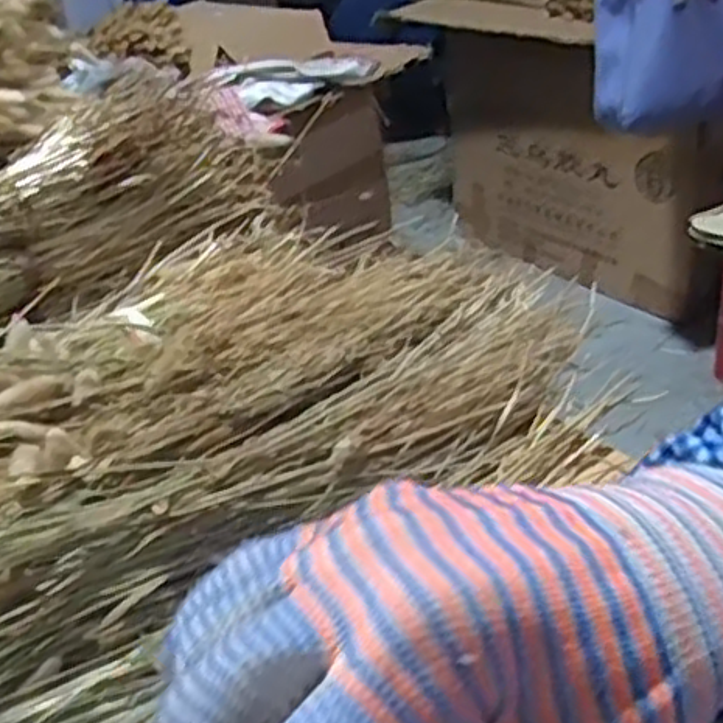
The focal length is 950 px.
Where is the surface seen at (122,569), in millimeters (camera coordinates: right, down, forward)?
(-140, 122, 552)

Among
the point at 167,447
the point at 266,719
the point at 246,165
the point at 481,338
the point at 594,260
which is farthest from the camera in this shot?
the point at 594,260

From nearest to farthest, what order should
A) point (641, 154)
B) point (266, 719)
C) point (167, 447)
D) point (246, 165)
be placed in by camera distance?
point (266, 719) < point (167, 447) < point (246, 165) < point (641, 154)

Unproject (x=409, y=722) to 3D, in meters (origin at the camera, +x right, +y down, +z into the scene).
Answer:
(0.008, 0.062, 0.161)

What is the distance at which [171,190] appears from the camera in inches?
37.42

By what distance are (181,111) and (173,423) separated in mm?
440

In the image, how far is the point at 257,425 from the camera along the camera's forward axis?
695 millimetres

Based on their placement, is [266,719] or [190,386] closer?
[266,719]

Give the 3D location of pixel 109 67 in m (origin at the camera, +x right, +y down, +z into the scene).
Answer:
(-0.437, -0.509, 1.688)

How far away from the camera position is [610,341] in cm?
201.9

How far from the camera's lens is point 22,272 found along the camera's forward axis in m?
0.874

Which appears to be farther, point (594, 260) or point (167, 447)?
point (594, 260)

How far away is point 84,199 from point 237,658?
0.790 metres

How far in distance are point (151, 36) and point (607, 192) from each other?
994 mm

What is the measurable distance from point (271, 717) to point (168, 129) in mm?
858

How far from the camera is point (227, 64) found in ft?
5.684

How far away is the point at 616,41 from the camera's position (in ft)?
5.103

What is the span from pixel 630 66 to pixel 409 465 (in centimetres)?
113.7

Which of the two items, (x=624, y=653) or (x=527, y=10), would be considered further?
(x=527, y=10)

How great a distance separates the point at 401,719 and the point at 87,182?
0.814 meters

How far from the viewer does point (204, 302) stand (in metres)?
0.806

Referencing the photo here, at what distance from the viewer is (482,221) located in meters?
2.605

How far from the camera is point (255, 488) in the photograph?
58.8cm
